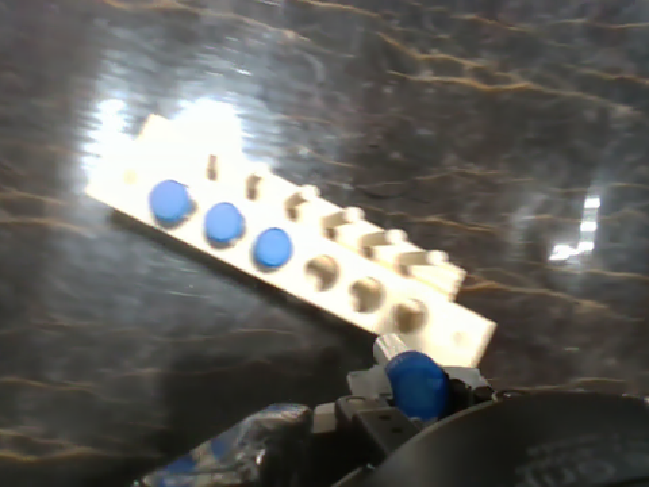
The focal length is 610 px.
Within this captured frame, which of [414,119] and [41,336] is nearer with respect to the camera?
[41,336]

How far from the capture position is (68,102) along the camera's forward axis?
15.22 inches

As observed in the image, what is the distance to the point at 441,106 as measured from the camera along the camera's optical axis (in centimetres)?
43.8

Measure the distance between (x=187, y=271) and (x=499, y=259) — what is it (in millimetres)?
222

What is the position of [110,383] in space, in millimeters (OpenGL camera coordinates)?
(-137, -90, -389)

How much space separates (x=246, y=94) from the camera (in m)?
0.410

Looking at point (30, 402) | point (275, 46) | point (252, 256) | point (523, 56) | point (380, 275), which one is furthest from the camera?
point (523, 56)

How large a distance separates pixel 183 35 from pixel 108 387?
0.233 meters

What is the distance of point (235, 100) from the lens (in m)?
0.408

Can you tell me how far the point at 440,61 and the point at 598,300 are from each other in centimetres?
21.2

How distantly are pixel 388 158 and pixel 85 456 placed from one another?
280 mm

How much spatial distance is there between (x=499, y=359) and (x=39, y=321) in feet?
1.032

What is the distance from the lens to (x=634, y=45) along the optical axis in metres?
0.468

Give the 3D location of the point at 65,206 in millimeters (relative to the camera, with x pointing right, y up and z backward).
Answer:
(-164, 24, -385)

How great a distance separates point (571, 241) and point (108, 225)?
0.328 m

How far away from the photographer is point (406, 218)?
0.432m

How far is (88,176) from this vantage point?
38.8 centimetres

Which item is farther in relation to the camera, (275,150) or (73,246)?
(275,150)

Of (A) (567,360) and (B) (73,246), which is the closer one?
(B) (73,246)

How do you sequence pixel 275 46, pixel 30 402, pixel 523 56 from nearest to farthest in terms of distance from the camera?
pixel 30 402, pixel 275 46, pixel 523 56

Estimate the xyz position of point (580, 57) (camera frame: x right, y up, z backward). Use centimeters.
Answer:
(18.8, 13.7, -45.9)

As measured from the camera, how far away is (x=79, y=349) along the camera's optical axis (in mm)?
385

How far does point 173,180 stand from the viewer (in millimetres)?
293
